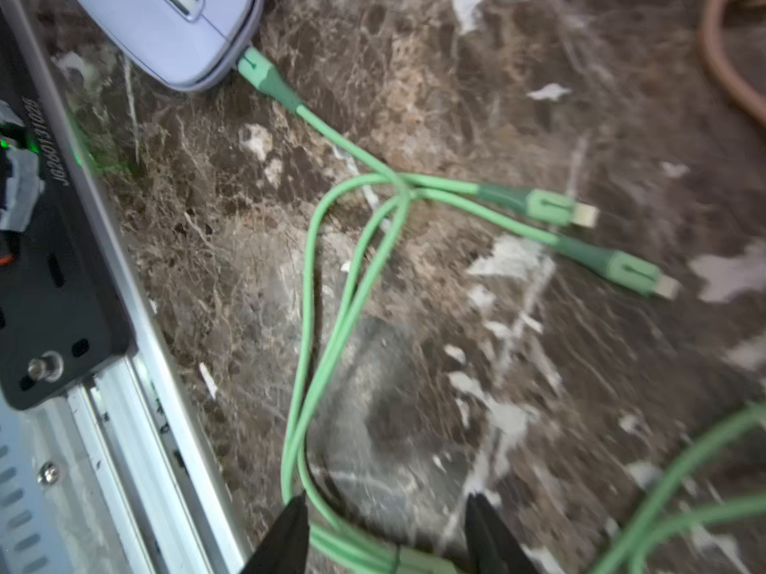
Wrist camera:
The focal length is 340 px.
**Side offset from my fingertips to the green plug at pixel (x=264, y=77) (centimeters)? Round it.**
left: 5

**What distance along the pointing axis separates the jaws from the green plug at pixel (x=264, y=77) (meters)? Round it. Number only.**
0.09

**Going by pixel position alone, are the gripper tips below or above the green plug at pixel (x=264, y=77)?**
below

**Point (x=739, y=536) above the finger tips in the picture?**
no

